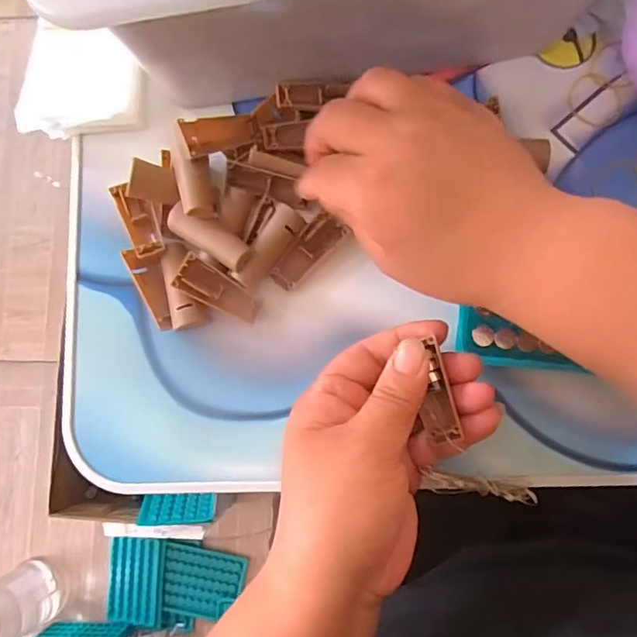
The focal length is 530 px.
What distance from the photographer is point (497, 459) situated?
10.93 inches

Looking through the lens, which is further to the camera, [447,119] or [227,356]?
[227,356]

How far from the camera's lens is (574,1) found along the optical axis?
270 mm

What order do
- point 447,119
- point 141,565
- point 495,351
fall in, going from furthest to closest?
point 141,565
point 495,351
point 447,119

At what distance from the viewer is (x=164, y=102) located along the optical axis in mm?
328

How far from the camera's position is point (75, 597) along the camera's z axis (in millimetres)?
790

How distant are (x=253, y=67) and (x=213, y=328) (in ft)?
0.505

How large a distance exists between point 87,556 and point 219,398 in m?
0.668

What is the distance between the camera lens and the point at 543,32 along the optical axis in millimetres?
294

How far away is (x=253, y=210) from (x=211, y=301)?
5.7 centimetres

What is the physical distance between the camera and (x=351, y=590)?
20.4 centimetres

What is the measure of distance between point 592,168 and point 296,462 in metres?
0.232

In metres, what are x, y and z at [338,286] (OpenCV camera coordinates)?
(0.011, -0.018, 0.294)

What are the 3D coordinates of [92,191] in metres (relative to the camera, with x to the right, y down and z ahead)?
(-0.136, -0.076, 0.315)

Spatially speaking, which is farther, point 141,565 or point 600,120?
point 141,565

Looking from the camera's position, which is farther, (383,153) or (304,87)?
(304,87)

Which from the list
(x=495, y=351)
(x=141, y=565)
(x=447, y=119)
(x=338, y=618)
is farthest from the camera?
(x=141, y=565)

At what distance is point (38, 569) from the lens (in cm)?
79.0

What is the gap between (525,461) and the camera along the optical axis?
27.7 centimetres

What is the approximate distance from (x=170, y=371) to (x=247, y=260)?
0.077m

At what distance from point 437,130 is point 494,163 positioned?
0.027 meters

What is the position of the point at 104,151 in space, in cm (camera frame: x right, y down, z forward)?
(-13.2, -10.3, 32.4)

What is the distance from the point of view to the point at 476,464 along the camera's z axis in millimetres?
277
